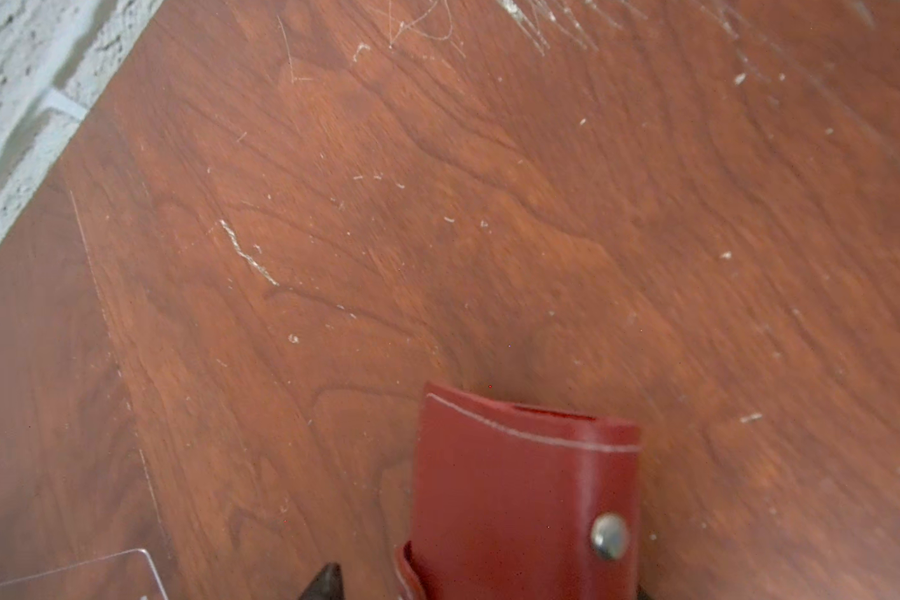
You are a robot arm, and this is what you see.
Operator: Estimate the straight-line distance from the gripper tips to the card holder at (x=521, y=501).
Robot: 3.0 cm.
